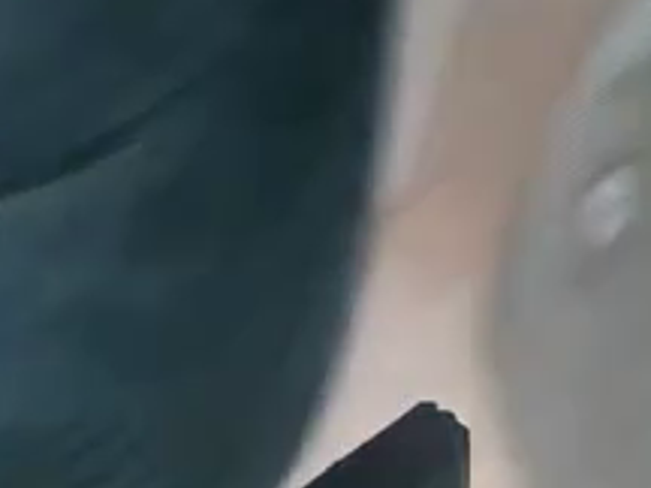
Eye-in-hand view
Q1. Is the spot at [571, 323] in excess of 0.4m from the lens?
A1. no

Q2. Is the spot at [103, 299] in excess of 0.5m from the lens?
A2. no

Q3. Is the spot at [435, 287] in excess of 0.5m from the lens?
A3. no

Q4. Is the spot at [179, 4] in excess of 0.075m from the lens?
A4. yes

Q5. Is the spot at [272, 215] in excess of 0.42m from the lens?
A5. no

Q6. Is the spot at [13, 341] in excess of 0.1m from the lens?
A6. yes

